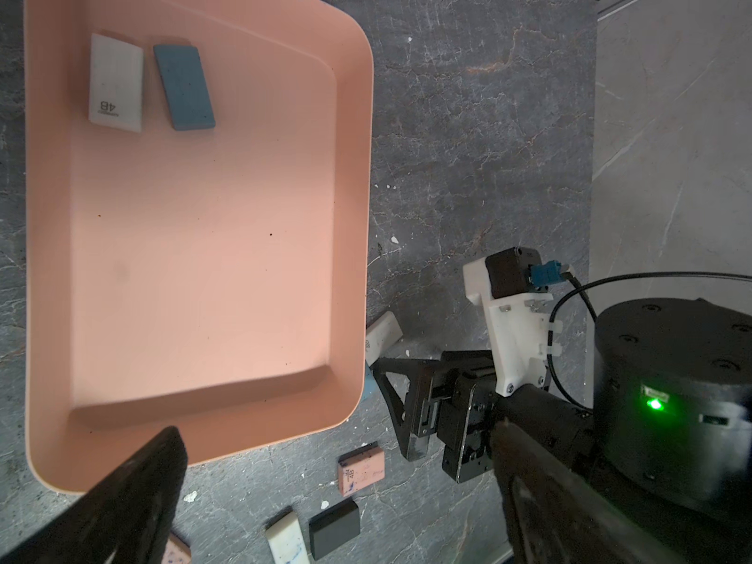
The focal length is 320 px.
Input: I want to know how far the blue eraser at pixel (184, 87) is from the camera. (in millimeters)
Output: 193 mm
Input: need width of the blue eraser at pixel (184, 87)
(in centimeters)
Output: 2.5 cm
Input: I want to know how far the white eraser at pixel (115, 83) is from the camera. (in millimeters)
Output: 179 mm
